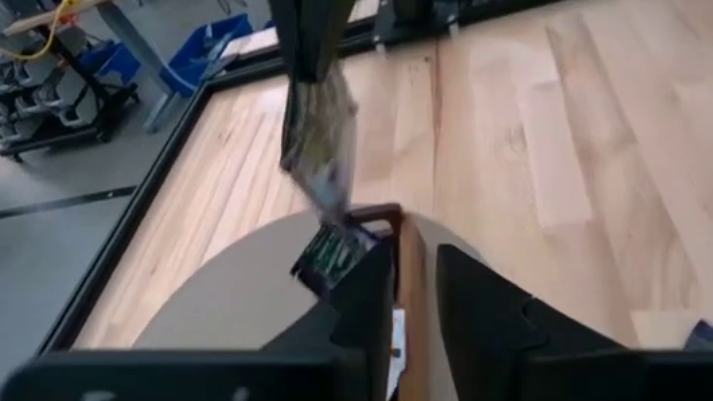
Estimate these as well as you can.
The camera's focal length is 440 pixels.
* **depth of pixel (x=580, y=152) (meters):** 0.386
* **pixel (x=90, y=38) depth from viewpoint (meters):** 3.257
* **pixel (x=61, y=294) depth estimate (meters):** 1.979
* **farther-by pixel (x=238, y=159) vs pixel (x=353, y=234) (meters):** 0.241
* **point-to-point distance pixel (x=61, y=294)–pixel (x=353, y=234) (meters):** 2.124
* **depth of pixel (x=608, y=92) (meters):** 0.420
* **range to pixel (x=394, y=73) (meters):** 0.583
